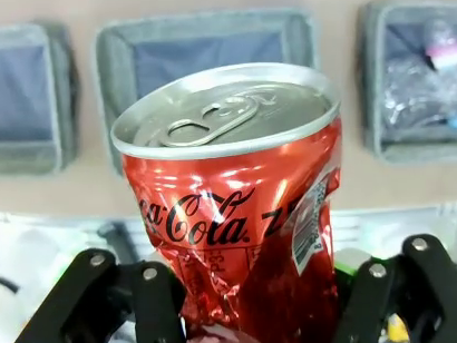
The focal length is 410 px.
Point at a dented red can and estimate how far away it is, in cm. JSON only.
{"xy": [230, 185], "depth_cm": 9.7}
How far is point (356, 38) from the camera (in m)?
0.573
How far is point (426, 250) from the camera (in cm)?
10.6
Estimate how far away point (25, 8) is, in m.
0.571
